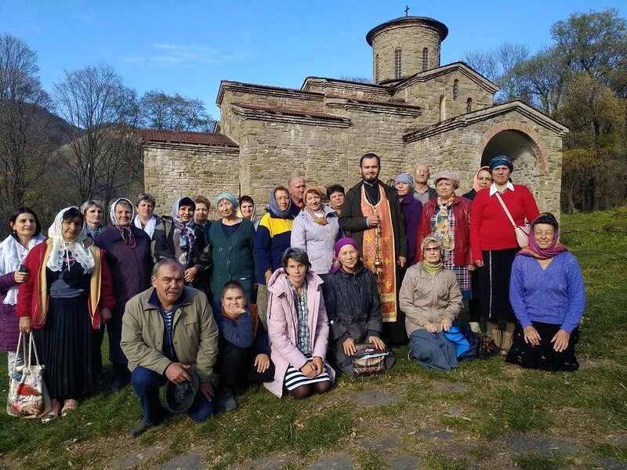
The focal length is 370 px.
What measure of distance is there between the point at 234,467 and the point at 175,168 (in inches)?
522

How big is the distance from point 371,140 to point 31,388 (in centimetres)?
1355

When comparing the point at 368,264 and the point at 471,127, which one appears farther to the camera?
the point at 471,127

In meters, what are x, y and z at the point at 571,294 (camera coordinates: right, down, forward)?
(2.20, 0.51, 3.11)

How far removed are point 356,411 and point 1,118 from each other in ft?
87.6

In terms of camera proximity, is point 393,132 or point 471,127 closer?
point 471,127

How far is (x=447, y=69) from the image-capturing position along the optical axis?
15883mm

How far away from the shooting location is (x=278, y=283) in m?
3.20

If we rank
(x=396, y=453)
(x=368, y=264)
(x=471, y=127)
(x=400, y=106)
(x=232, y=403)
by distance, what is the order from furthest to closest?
(x=400, y=106), (x=471, y=127), (x=368, y=264), (x=232, y=403), (x=396, y=453)

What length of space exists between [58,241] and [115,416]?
1552 millimetres

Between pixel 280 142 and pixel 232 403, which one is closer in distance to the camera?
pixel 232 403

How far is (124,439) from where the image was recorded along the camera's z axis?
2732 mm

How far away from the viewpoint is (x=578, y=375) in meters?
3.14

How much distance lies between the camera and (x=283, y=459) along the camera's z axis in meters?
2.31

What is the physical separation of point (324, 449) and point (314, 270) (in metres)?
1.76

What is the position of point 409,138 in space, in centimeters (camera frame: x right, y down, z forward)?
(391, -394, 1490)

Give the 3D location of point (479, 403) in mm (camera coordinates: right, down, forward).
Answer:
(1247, 1271, 2750)

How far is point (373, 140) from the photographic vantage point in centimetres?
1470

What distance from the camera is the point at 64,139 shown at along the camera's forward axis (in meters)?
24.7

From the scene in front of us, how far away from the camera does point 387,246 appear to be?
4.02 m

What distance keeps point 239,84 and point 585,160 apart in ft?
64.2

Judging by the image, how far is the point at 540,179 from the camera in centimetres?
1382

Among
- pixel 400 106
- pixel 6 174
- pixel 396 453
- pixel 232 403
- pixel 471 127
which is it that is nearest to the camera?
pixel 396 453
